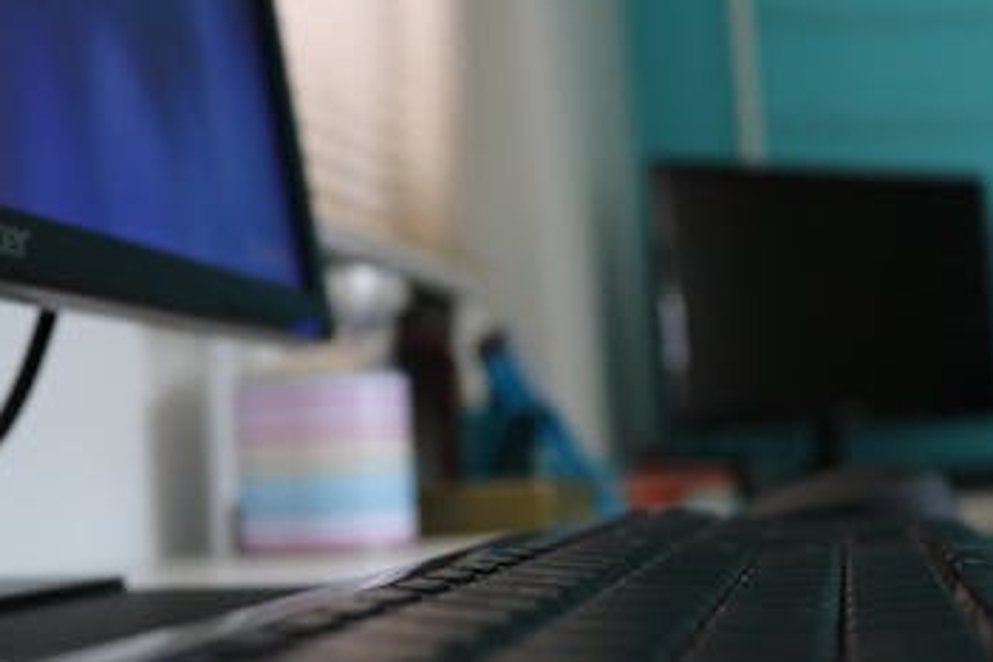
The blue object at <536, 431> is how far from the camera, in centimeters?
196.4

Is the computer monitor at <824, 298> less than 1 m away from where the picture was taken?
no

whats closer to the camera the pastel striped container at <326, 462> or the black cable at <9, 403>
black cable

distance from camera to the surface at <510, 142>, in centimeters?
239.7

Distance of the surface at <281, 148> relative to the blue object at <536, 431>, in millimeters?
700

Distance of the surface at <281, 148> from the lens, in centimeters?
131.1

